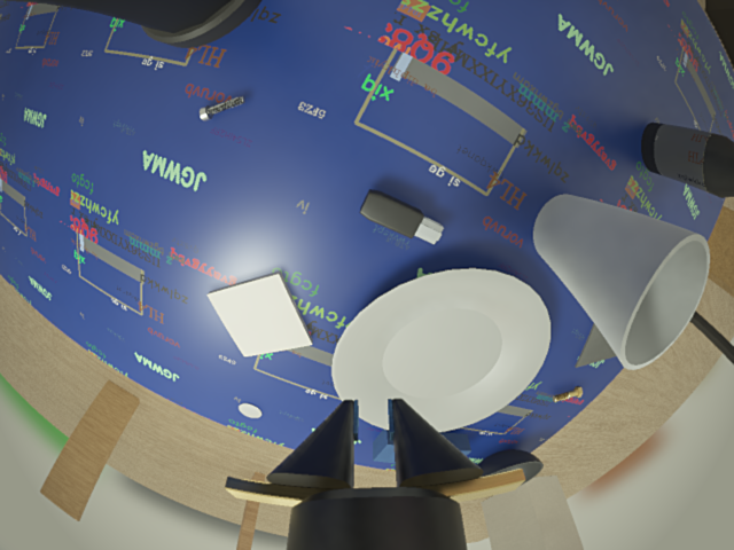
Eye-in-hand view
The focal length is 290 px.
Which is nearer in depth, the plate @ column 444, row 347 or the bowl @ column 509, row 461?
the plate
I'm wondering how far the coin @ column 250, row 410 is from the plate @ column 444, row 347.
roughly 20.4 centimetres
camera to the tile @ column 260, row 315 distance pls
roughly 20.1 centimetres
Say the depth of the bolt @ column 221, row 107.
roughly 13.4 centimetres
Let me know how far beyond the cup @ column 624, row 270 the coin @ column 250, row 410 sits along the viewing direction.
roughly 17.2 centimetres
